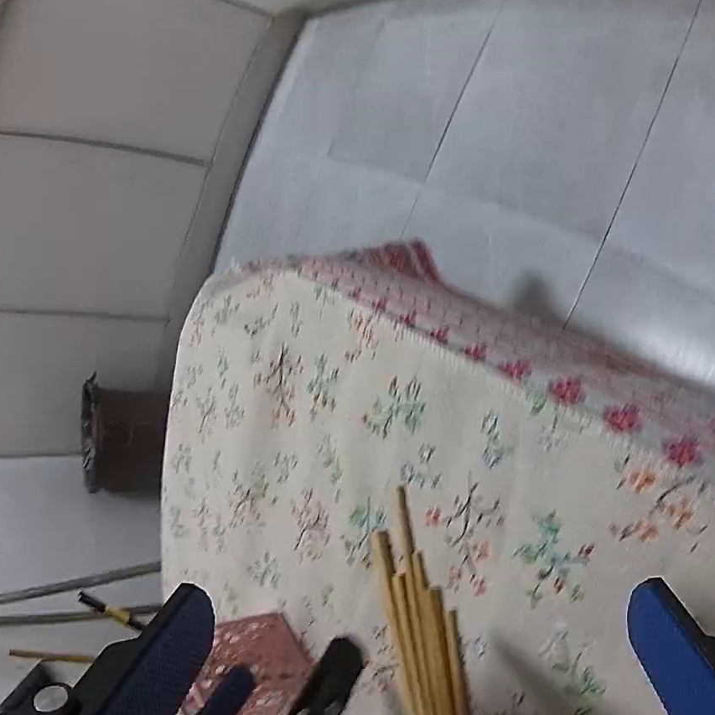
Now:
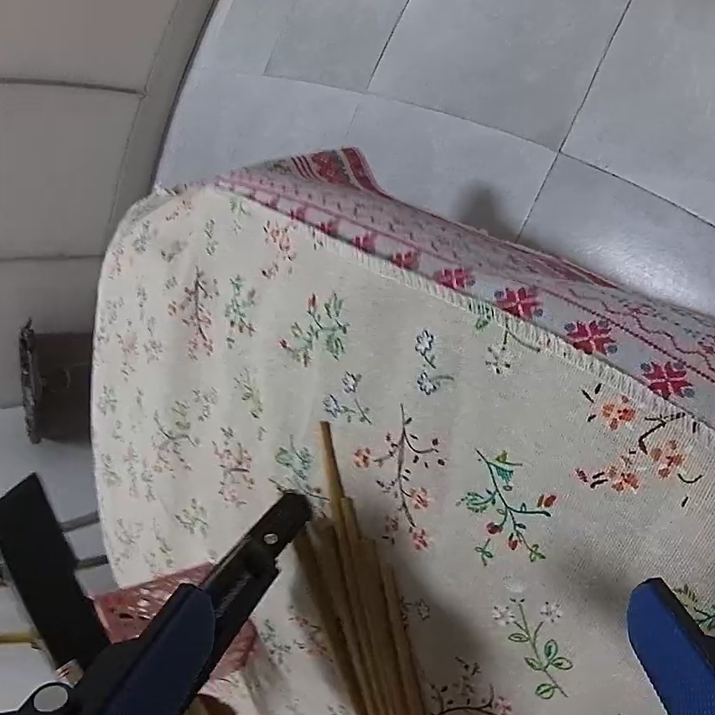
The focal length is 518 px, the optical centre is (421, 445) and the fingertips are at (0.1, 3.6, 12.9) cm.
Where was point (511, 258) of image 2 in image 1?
[561, 351]
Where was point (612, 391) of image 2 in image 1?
[638, 461]
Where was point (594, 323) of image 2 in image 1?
[625, 408]
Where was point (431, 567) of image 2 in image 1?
[488, 610]
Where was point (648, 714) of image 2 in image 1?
out of view
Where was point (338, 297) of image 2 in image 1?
[417, 382]
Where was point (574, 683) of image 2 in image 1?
[607, 705]
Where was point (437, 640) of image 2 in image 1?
[490, 674]
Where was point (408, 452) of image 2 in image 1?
[473, 512]
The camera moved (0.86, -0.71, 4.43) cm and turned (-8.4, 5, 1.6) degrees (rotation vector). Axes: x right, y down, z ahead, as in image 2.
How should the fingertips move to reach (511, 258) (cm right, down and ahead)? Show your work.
In image 1: (561, 351)
Lens distortion: too large to triangulate
Depth by eye ≈ 20.9 cm
Right of the camera ≈ 3.8 cm
Down from the camera ≈ -8.0 cm
Offset = (right, down, depth) - fingertips = (3.8, -8.0, 20.9) - (0.1, 3.6, 12.9) = (3.7, -11.6, 8.0) cm
Between the fingers? no
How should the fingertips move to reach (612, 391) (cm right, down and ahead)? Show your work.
In image 1: (638, 461)
Lens distortion: too large to triangulate
Depth by eye ≈ 15.0 cm
Right of the camera ≈ 5.8 cm
Down from the camera ≈ -1.7 cm
Offset = (right, down, depth) - fingertips = (5.8, -1.7, 15.0) - (0.1, 3.6, 12.9) = (5.7, -5.3, 2.1) cm
Between the fingers? no
